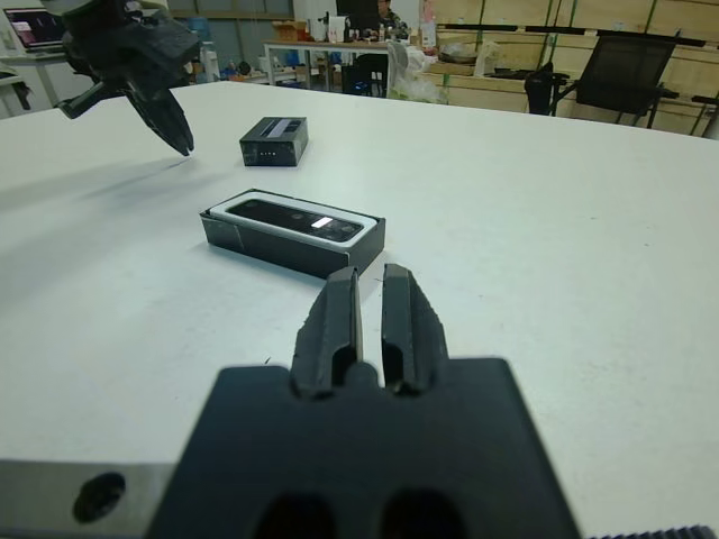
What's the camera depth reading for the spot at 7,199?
27.4 cm
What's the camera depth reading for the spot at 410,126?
49.2 cm
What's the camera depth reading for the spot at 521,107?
217.8 cm
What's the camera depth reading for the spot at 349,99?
65.5 cm
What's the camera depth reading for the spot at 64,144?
40.3 cm
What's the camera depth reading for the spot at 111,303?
17.1 cm
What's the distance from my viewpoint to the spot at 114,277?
18.8 cm
